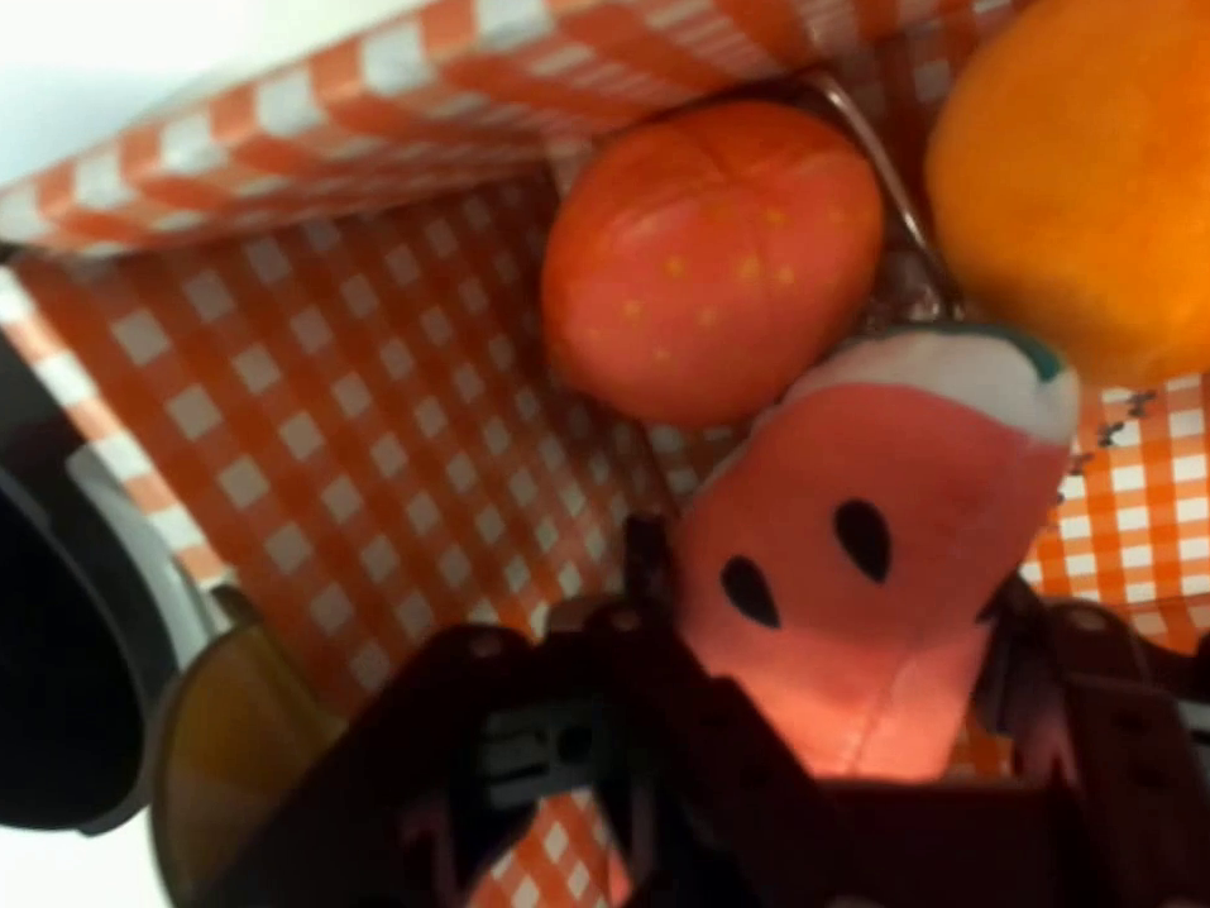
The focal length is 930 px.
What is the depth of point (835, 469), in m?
0.127
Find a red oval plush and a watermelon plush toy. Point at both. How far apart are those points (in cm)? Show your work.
Red oval plush: at (713, 264), depth: about 12.3 cm
Watermelon plush toy: at (914, 495), depth: about 12.3 cm
Difference in the image plane: about 4.1 cm
Depth difference = 12.3 - 12.3 = 0.0 cm
Straight-line distance = sqrt(difference in the image plane^2 + depth difference^2) = sqrt(4.1^2 + 0.0^2) = 4.1 cm
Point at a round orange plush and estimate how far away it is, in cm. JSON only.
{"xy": [1156, 191], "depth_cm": 11.6}
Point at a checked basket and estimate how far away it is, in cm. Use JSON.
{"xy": [309, 429], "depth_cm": 12.3}
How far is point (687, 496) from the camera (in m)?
0.200
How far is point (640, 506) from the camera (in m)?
0.189
